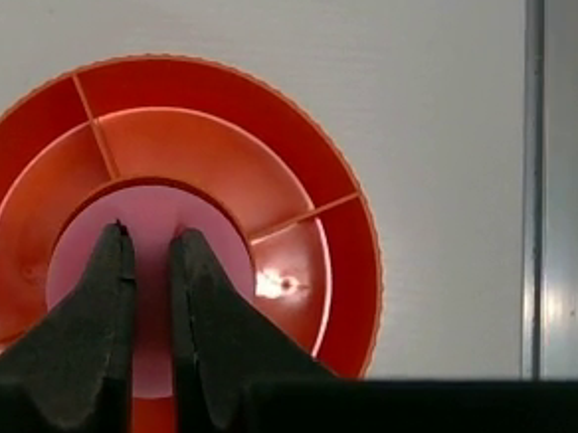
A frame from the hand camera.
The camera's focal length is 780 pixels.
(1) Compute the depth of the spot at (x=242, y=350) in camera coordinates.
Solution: Relative to the camera, the spot at (x=242, y=350) sits at a depth of 9.1 cm.
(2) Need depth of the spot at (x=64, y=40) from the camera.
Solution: Along the camera's viewing axis, the spot at (x=64, y=40) is 34.6 cm out.
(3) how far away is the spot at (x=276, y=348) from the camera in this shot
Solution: The image puts the spot at (x=276, y=348) at a depth of 9.3 cm.
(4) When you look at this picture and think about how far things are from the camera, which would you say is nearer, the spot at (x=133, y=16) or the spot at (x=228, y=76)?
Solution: Of the spot at (x=228, y=76) and the spot at (x=133, y=16), the one nearer the lens is the spot at (x=228, y=76).
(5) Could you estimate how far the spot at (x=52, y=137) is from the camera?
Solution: The spot at (x=52, y=137) has a depth from the camera of 26.2 cm.
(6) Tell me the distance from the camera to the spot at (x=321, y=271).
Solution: From the lens, the spot at (x=321, y=271) is about 27.3 cm away.
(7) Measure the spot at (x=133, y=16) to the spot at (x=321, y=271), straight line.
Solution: Measured point to point, the spot at (x=133, y=16) and the spot at (x=321, y=271) are 15.9 cm apart.
